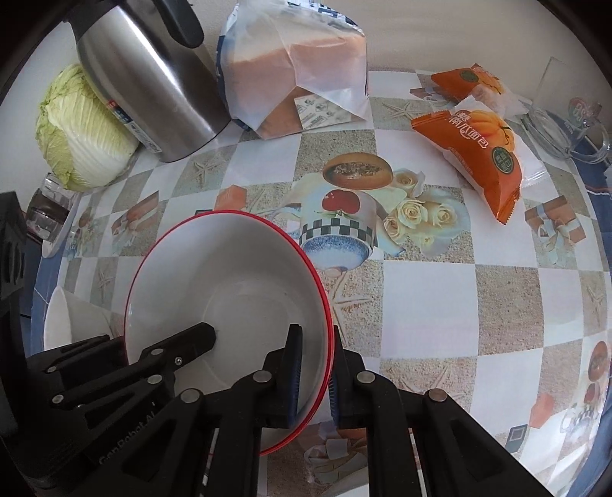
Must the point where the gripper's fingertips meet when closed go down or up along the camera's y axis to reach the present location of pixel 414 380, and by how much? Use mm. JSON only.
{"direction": "down", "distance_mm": 30}

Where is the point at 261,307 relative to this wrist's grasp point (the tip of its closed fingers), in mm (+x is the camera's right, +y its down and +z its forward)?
(-32, -13, 15)

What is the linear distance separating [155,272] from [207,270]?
3.4 cm

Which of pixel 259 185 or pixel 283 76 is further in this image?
pixel 259 185

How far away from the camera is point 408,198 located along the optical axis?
0.500ft

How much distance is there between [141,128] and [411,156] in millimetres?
267

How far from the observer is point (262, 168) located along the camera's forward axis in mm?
185

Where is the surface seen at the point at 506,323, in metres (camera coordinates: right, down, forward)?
(0.133, 0.036, 0.114)

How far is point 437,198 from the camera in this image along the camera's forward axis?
148 mm

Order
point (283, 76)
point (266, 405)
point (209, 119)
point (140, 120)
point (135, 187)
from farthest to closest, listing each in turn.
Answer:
point (135, 187), point (209, 119), point (140, 120), point (283, 76), point (266, 405)

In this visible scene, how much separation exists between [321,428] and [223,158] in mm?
239

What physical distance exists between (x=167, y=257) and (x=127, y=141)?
274 mm

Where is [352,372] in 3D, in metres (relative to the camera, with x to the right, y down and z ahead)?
(0.015, 0.038, 0.080)

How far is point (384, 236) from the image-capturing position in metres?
0.148

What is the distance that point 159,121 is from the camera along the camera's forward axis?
0.547 ft

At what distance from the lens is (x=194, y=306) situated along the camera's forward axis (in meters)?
0.141

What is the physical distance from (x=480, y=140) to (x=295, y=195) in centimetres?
14.6

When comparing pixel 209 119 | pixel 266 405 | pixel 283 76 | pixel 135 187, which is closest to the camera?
pixel 266 405

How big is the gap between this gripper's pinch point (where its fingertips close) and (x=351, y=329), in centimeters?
2.5

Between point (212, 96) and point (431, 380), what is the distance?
0.318 meters

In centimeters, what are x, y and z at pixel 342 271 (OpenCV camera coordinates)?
(2.0, 0.1, 14.8)

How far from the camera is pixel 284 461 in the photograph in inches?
4.67

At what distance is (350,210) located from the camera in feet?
0.518

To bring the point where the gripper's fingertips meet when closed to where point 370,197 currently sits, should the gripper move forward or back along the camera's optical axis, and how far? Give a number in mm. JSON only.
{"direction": "forward", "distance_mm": 29}

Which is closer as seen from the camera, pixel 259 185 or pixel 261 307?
pixel 261 307

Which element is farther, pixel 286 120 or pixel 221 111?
pixel 221 111

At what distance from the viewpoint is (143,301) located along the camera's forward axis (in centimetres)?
11.0
